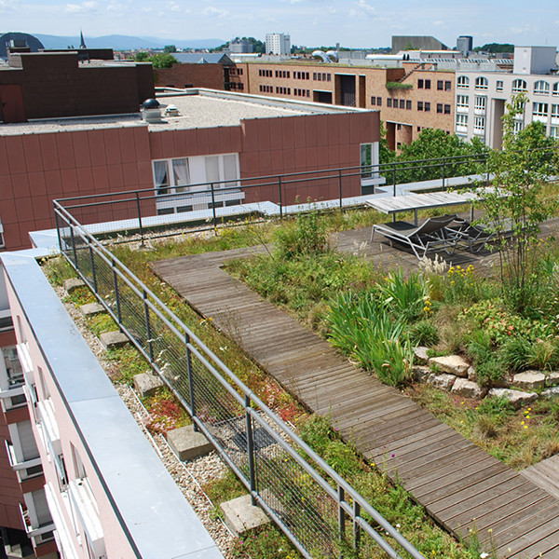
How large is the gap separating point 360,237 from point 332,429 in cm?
707

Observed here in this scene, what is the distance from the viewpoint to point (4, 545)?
2352cm

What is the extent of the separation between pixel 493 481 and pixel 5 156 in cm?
2155

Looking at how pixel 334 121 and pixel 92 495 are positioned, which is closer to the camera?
pixel 92 495

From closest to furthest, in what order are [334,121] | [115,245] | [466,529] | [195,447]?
[466,529]
[195,447]
[115,245]
[334,121]

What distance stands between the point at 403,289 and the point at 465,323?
994 millimetres

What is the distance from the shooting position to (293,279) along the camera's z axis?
9.98 meters

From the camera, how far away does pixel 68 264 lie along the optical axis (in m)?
12.1

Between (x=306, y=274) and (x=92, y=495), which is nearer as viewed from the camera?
(x=92, y=495)

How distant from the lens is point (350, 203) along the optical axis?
50.3 feet

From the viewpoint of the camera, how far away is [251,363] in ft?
25.1

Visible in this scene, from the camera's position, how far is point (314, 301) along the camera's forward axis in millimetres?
9352

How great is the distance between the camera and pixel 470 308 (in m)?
7.93

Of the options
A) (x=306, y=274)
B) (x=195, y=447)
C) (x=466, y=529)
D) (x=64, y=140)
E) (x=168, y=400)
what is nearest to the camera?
(x=466, y=529)

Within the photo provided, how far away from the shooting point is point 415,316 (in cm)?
812

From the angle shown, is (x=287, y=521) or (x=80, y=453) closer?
(x=287, y=521)

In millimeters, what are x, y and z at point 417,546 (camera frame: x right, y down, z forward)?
(1028, 1983, 4609)

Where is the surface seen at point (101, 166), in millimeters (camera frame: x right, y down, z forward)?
(-6954, -4412, 24188)

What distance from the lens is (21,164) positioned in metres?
22.8

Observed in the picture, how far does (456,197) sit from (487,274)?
10.4 ft

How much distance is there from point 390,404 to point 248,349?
2.19 meters

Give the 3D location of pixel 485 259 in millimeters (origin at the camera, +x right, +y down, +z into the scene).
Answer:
(3575, -347, 10750)

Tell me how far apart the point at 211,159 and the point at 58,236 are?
45.5ft
